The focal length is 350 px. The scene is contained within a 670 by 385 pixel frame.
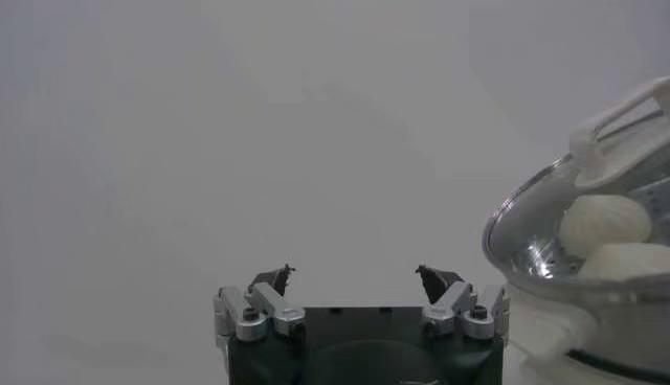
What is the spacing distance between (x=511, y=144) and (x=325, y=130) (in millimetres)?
309

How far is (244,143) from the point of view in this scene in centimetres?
49.8

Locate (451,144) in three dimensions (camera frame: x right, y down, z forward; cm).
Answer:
(18.3, -7.8, 54.8)

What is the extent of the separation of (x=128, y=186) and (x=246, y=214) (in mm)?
167

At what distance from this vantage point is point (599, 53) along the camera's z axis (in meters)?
0.578

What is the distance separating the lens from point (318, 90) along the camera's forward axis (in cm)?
51.3

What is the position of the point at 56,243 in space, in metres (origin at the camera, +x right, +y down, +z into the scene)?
(-0.393, 0.069, 0.477)

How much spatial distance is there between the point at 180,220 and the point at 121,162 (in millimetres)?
111

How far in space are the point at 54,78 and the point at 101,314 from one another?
338mm

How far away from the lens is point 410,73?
530 millimetres

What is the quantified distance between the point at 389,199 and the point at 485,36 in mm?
304

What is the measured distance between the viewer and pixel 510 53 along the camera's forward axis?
55.6 centimetres

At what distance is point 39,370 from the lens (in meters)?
0.501

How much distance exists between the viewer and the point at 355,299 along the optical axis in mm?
552

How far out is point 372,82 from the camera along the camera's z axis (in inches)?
20.53

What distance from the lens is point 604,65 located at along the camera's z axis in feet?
1.903

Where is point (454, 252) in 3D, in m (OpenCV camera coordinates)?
(0.193, 0.096, 0.564)

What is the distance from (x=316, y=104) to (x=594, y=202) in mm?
364
